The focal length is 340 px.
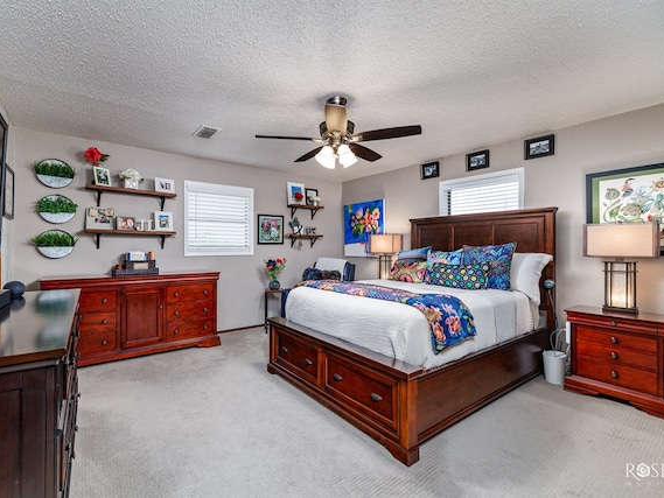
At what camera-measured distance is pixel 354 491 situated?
1751 millimetres

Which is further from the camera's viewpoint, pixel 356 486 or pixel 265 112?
pixel 265 112

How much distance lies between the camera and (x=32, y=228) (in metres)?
3.47

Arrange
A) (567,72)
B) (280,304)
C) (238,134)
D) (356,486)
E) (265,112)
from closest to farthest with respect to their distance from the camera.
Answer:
(356,486)
(567,72)
(265,112)
(238,134)
(280,304)

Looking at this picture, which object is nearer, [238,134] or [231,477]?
[231,477]

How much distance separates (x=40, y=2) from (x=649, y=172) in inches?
180

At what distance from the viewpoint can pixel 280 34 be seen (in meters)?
1.99

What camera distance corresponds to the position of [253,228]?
16.9 ft

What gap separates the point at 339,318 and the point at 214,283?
223cm

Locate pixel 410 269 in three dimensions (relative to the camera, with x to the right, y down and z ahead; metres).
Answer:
(0.91, 0.25, 4.00)

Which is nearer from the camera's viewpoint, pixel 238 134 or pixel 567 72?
pixel 567 72

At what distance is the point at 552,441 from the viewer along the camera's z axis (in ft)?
7.40

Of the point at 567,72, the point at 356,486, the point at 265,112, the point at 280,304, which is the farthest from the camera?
the point at 280,304

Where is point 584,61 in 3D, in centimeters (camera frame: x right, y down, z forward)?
(170, -127, 237)

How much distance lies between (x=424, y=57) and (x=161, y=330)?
3.77 metres

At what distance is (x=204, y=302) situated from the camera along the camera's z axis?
4.17 meters

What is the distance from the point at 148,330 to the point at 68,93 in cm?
247

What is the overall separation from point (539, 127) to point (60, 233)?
525cm

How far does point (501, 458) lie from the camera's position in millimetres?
2055

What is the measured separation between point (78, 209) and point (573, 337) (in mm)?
5220

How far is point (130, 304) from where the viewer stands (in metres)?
3.62

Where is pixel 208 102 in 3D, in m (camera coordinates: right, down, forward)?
(-1.07, -1.27, 2.86)

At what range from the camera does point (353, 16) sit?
1862mm
